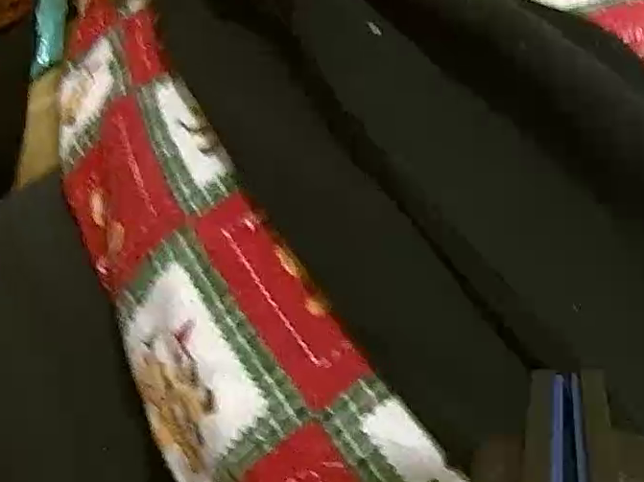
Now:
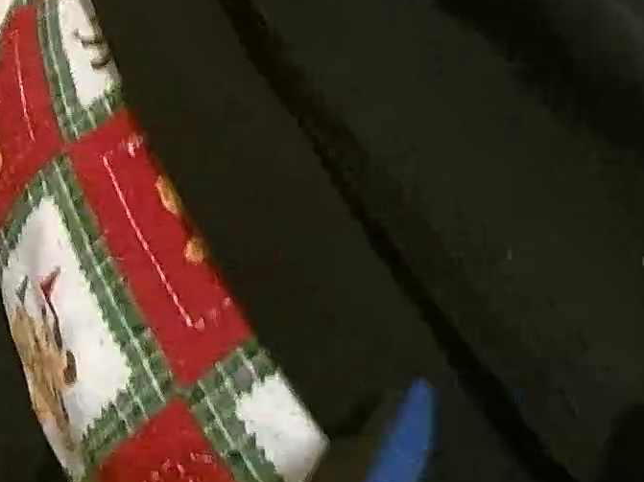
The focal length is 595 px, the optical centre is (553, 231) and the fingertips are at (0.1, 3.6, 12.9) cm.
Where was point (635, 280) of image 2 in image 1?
out of view
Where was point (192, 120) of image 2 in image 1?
[303, 200]
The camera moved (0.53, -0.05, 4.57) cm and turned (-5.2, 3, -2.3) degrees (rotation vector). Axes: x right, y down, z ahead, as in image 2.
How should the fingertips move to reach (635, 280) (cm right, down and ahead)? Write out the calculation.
Match in image 1: out of view, so can't triangulate
Estimated depth ≈ 13.8 cm
Right of the camera = (x - centre x) * depth / focal length = (635 - 553) * 13.8 / 595 = 1.9 cm
Down from the camera = (y - centre y) * depth / focal length = (280 - 231) * 13.8 / 595 = 1.1 cm
Offset = (right, down, depth) - fingertips = (1.9, 1.1, 13.8) - (0.1, 3.6, 12.9) = (1.8, -2.5, 0.9) cm
Between the fingers? no
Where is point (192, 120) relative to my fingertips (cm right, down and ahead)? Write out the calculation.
Match in image 1: (303, 200)
Lens distortion: too large to triangulate
Estimated depth ≈ 14.5 cm
Right of the camera ≈ -10.3 cm
Down from the camera ≈ -3.2 cm
Offset = (right, down, depth) - fingertips = (-10.3, -3.2, 14.5) - (0.1, 3.6, 12.9) = (-10.4, -6.8, 1.6) cm
Between the fingers? no
